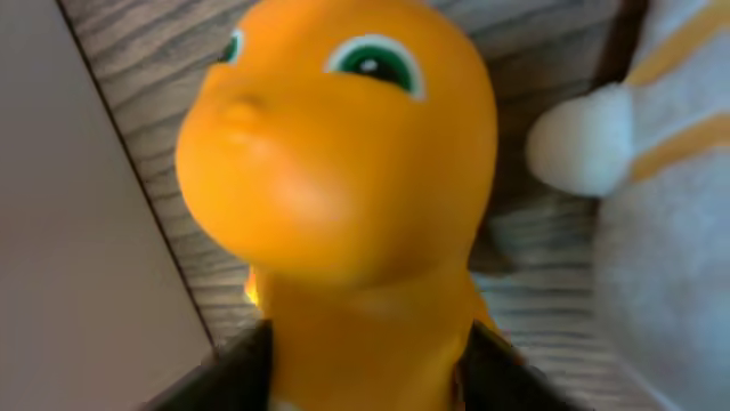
The depth of the point at column 319, row 227 is 6 centimeters.
The distance from the camera to the orange toy at column 341, row 148 is 6 centimeters.
Along the camera's viewing axis, the point at column 262, row 359 is 8 centimeters out.
